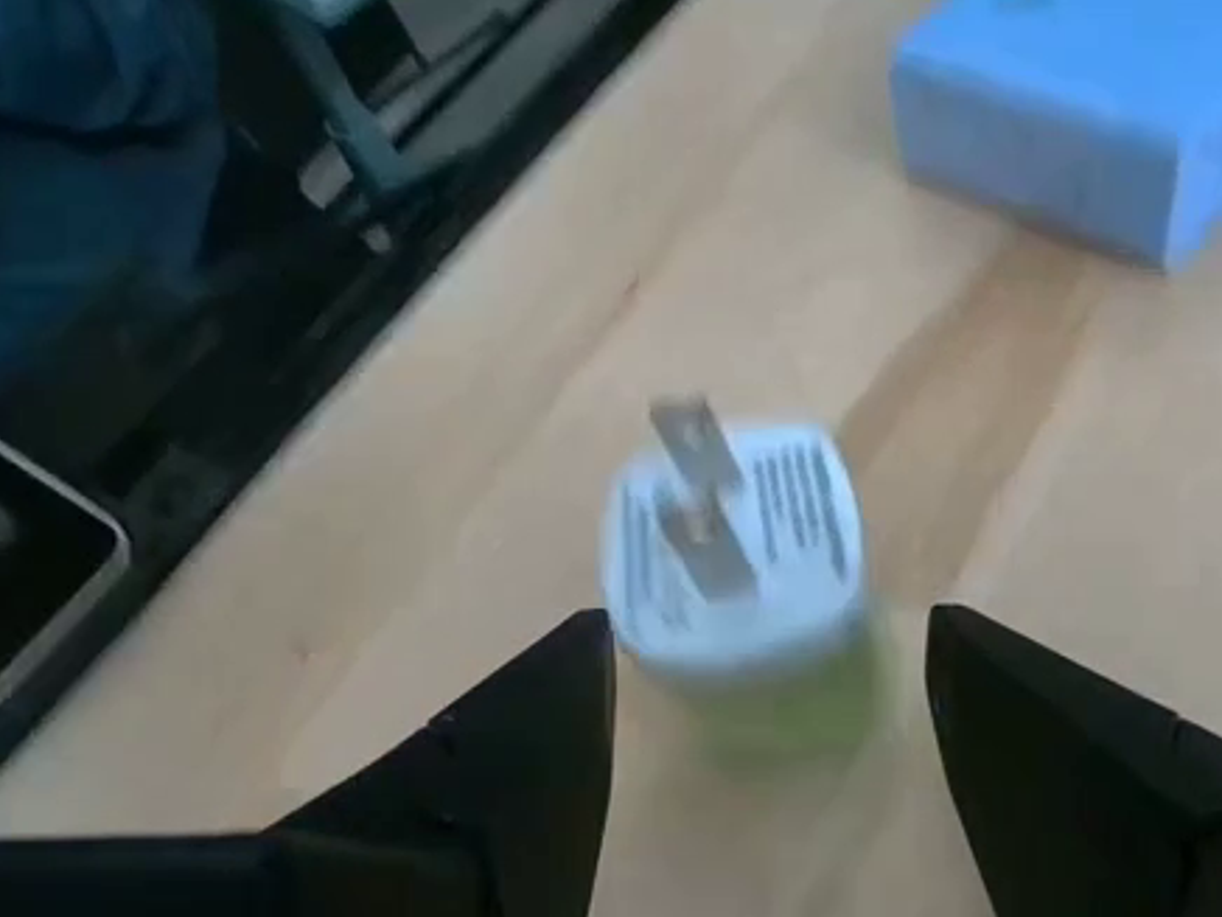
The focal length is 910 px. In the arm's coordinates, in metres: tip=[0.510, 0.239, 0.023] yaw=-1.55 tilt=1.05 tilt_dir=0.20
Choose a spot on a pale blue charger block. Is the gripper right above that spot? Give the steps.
Pale blue charger block: pixel (1105, 107)
Going straight down, the gripper lands at: (823, 717)
Offset right in the image ≈ 0.058 m
Offset up in the image ≈ 0.080 m
Image right, in the arm's axes = (cos(yaw), sin(yaw)) = (cos(-1.55), sin(-1.55)) = (0.021, -1.000)
Image up, in the arm's axes = (-sin(yaw), cos(yaw)) = (1.000, 0.021)
Move = offset right × image right + offset up × image up = 0.058 × (0.021, -1.000) + 0.080 × (1.000, 0.021) = (0.081, -0.056) m
Target = tip + move = (0.510, 0.239) + (0.081, -0.056) = (0.591, 0.183) m
Length of the move = √(0.081² + (-0.056)²) = 0.098 m
Lined up (within 0.02 m)? 0.098 ≥ 0.02, so no
